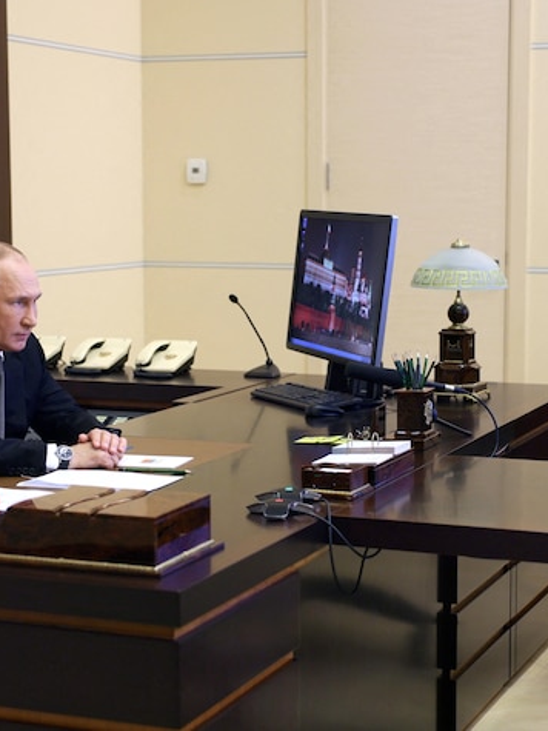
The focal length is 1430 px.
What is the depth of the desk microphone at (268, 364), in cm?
464.5
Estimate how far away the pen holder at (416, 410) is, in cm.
325.4
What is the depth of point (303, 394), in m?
4.02
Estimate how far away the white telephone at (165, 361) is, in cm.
470.7
